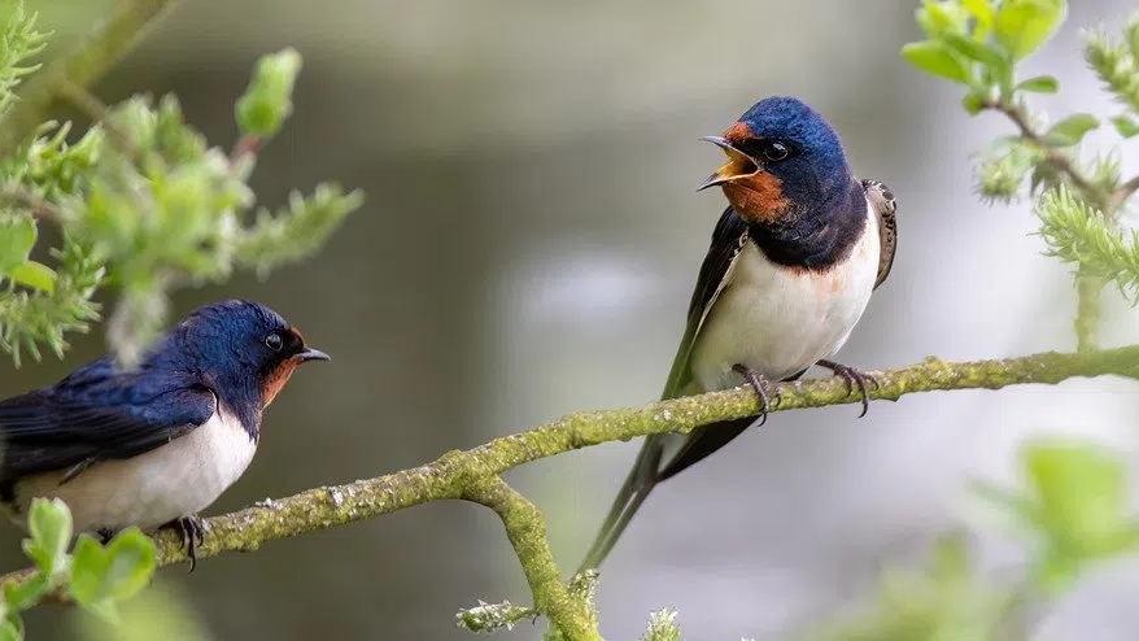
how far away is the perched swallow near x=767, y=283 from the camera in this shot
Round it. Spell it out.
seventy-one centimetres
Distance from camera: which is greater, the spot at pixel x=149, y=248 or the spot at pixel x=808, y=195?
the spot at pixel x=808, y=195
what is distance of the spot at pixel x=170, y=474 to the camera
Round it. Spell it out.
fifty-eight centimetres
